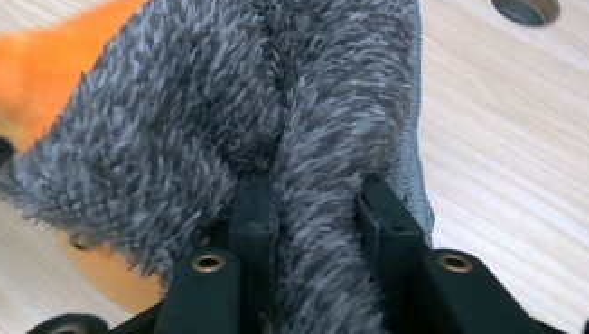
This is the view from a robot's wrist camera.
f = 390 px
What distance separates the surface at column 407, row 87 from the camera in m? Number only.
0.107
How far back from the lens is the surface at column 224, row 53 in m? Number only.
0.100
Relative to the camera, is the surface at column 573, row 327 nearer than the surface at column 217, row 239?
No
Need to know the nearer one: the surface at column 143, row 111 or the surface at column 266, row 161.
surface at column 143, row 111
